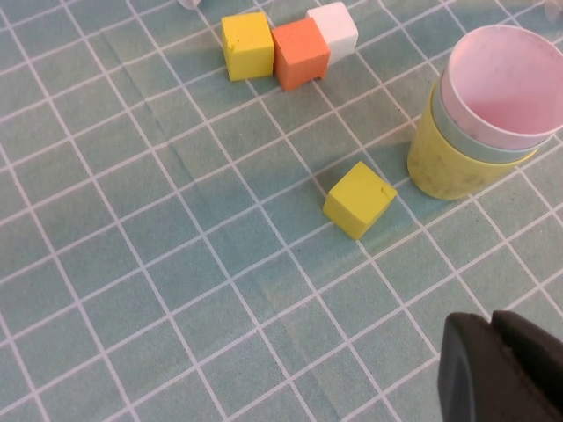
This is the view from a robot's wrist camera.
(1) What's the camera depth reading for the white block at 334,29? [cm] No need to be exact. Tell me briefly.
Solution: 42 centimetres from the camera.
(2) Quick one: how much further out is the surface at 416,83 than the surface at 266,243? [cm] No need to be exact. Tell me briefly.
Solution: By about 6 centimetres.
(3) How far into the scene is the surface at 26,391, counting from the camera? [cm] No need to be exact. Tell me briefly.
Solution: Approximately 34 centimetres.
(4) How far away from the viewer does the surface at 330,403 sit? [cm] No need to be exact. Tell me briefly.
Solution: Close to 35 centimetres.
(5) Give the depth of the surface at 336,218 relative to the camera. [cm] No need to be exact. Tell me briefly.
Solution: 39 centimetres from the camera.
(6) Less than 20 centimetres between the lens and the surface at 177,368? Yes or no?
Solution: No
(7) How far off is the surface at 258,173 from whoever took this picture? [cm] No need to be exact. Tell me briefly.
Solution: Close to 41 centimetres.
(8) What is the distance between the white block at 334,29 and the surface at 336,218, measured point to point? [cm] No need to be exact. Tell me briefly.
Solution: Around 15 centimetres, point to point.
